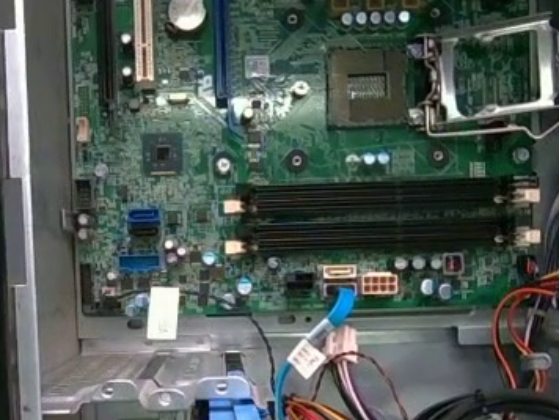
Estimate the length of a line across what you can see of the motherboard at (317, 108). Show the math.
True size ≈ 23.5 cm
Endpoints: (72, 113), (526, 105)
Apparent size = √((526 − 72)² + (113 − 105)²) = 454 px
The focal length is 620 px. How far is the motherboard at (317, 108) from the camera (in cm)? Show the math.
Depth = focal length × true size ÷ apparent size = 620 × 23.5 ÷ 454 = 32.1 cm
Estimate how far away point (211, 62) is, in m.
0.34
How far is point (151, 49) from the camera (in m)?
0.32
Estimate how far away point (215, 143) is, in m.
0.34
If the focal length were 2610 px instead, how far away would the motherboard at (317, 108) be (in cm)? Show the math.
Depth = focal length × true size ÷ apparent size = 2610 × 23.5 ÷ 454 = 135.1 cm
